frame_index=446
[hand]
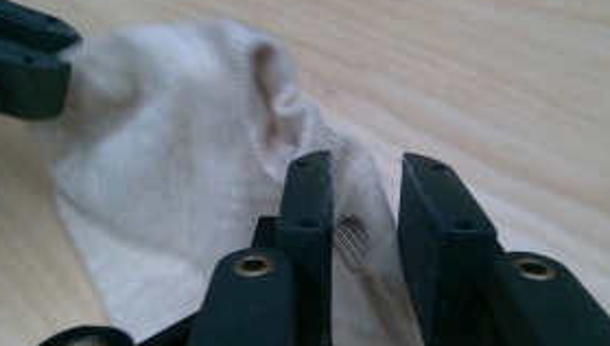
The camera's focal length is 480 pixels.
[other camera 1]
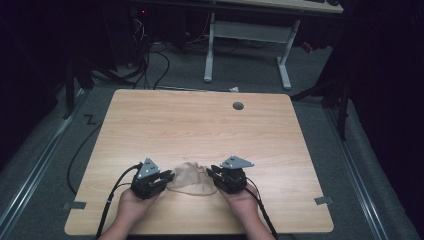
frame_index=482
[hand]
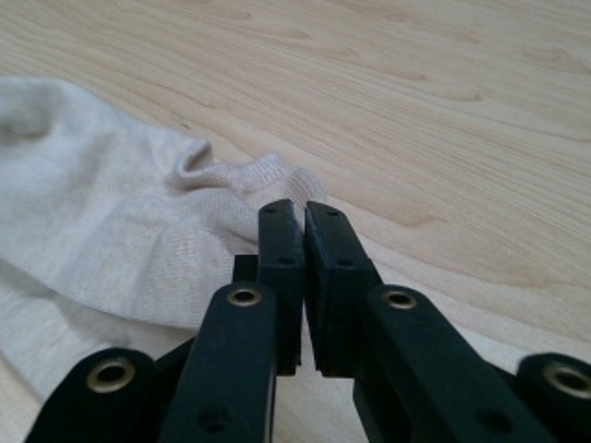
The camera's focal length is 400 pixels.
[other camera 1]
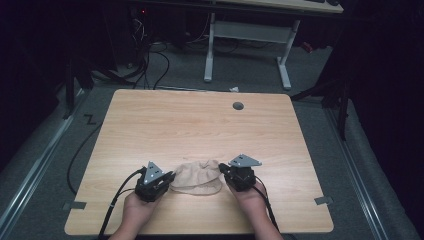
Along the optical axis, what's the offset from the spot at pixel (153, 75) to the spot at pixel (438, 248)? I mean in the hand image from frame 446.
-9.1 cm
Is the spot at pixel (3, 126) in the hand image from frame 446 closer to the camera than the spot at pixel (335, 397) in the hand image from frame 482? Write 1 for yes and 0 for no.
0
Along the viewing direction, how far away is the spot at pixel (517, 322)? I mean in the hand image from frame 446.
6.2 cm
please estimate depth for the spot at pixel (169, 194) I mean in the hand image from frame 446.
17.7 cm
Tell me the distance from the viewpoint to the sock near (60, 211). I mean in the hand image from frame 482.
16.1 cm
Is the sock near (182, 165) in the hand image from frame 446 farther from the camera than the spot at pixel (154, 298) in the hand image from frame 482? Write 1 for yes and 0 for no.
1
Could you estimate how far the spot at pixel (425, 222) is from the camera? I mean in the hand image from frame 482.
18.4 cm
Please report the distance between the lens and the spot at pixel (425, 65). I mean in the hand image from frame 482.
25.7 cm
